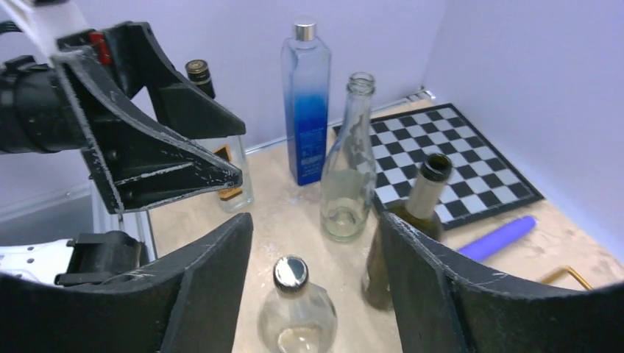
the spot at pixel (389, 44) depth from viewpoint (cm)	74.3
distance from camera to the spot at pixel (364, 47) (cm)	71.7
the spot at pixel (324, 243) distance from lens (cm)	55.6
